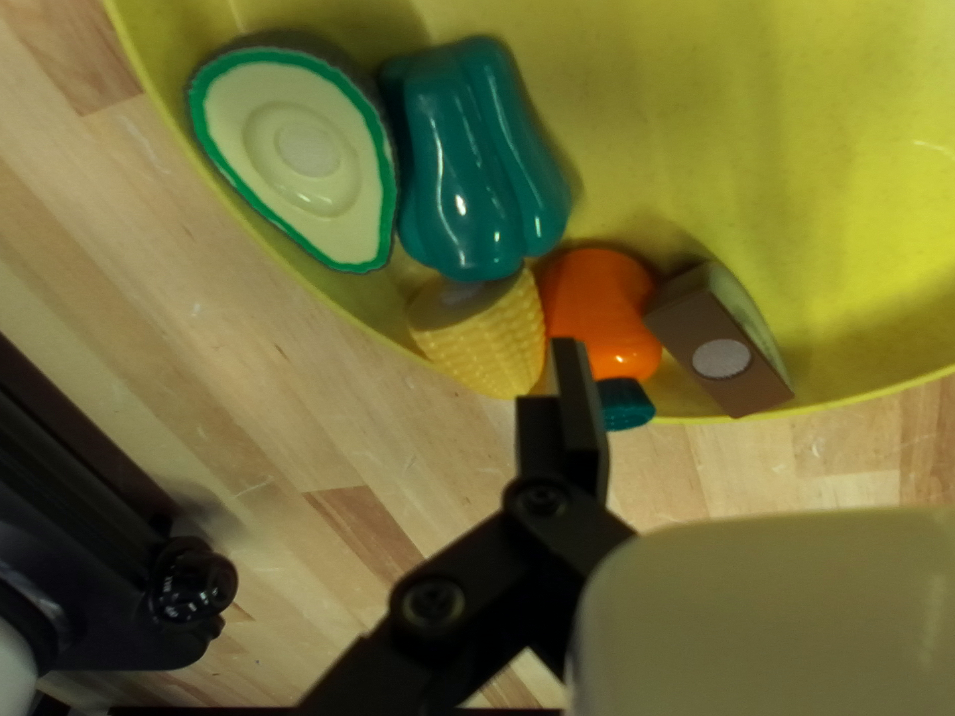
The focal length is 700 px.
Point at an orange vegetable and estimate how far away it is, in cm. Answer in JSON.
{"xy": [602, 307], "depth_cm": 19.1}
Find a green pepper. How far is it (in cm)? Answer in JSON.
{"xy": [475, 165], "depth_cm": 17.0}
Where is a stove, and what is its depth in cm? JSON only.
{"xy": [124, 585], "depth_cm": 29.2}
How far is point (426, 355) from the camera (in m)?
0.20
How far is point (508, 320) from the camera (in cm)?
18.7
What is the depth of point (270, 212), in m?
0.19
